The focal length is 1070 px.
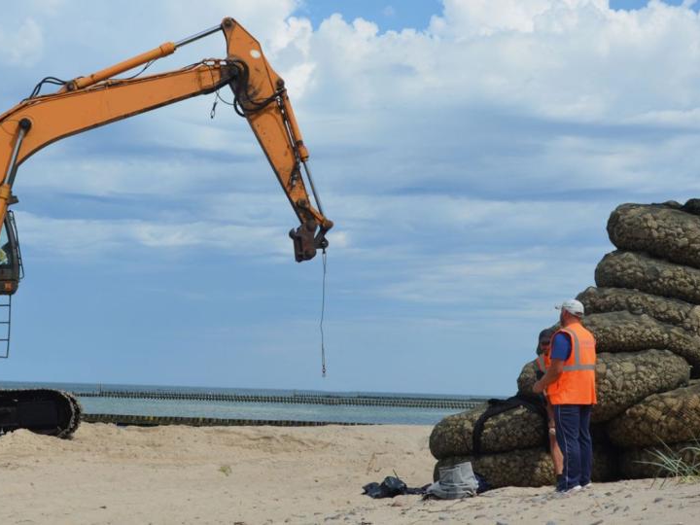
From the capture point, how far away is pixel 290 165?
16.4 meters

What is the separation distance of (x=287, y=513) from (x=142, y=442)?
6.82 m

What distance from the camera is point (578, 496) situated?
801cm

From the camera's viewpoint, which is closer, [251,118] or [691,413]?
[691,413]

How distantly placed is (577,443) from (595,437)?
1.51 meters

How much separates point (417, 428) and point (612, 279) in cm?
926

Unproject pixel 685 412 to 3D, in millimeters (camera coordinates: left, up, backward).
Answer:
(-2921, -1307, -9401)

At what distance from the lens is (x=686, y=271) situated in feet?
35.8

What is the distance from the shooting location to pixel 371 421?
41.8 metres

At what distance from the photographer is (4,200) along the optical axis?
16020 millimetres

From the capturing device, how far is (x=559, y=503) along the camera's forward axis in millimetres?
7778

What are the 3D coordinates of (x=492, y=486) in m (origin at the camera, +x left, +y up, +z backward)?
(-1.30, -2.04, -9.78)

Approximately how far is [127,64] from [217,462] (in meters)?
6.34

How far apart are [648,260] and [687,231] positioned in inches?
18.7

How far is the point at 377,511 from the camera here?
29.0 ft

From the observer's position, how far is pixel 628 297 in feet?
35.5

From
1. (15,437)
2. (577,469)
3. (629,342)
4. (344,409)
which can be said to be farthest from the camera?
(344,409)

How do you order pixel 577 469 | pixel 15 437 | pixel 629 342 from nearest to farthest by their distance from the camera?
pixel 577 469
pixel 629 342
pixel 15 437

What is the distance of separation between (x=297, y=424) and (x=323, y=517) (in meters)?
15.6

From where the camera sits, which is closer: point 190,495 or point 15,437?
point 190,495

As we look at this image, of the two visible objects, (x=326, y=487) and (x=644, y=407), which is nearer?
(x=644, y=407)

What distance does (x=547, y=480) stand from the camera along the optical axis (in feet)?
31.6

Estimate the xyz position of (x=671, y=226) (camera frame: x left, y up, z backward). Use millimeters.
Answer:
(-3292, 374, -11070)
